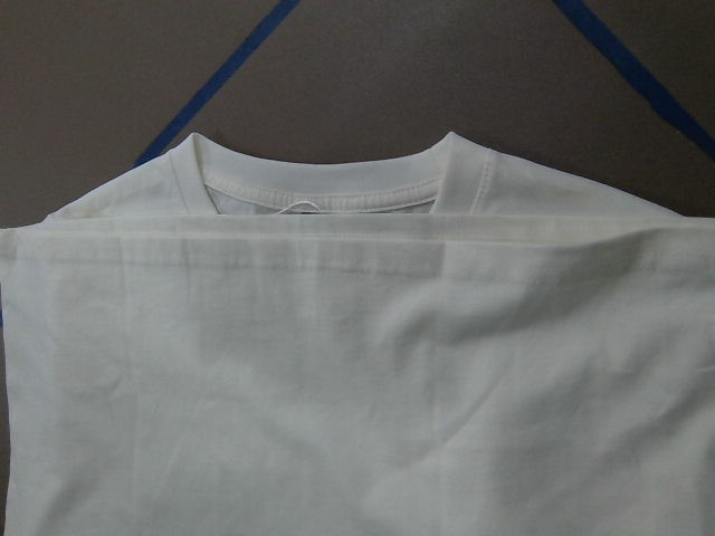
Report the depth value at the spot at pixel [495, 302]. [centimeters]
27.3 cm

Report the depth value at the spot at pixel [180, 514]. [centimeters]
34.3 cm

Report the depth value at the spot at pixel [673, 251]. [centimeters]
24.3 cm

Report the depth value at the spot at pixel [352, 70]. [centimeters]
29.8 cm

Report the depth value at the spot at pixel [78, 39]. [centimeters]
36.5 cm

Report the depth value at the spot at pixel [282, 354]. [centimeters]
31.3 cm

Find the distance between the spot at pixel [282, 354] and the spot at pixel [47, 335]. [centimeters]
19.2 cm

